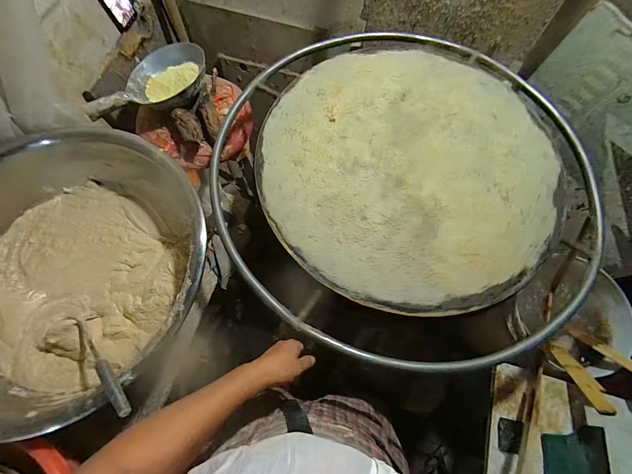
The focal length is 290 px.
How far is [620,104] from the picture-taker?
71.2 cm

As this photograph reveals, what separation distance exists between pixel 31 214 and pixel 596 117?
146.5 centimetres

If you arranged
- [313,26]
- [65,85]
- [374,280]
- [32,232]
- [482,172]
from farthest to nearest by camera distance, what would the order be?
1. [313,26]
2. [65,85]
3. [32,232]
4. [482,172]
5. [374,280]

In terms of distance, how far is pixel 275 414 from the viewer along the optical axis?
47.8 centimetres

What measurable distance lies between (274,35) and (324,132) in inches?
24.53

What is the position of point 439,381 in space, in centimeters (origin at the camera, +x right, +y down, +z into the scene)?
(49.0, 57.4, 115.9)

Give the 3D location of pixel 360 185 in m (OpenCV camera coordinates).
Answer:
(0.090, -0.105, 0.593)

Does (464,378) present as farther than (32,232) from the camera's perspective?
Yes

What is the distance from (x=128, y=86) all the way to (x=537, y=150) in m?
1.02

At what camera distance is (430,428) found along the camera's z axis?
114.2 cm

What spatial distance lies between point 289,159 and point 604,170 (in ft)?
2.75

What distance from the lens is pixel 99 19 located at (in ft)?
2.70

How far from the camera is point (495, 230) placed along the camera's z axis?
564 mm

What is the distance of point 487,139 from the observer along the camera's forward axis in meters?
0.64

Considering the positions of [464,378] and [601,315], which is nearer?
[601,315]

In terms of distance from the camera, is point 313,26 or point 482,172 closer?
point 482,172

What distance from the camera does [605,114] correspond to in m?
0.74

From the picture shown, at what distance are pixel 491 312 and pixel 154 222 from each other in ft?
2.97

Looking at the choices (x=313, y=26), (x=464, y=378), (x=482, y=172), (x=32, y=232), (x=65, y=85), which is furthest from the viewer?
(x=464, y=378)

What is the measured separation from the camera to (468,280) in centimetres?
53.2

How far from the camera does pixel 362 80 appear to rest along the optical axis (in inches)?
27.03

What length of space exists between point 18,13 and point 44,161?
296 millimetres

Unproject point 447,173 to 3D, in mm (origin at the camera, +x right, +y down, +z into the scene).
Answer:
(275, -133, 608)
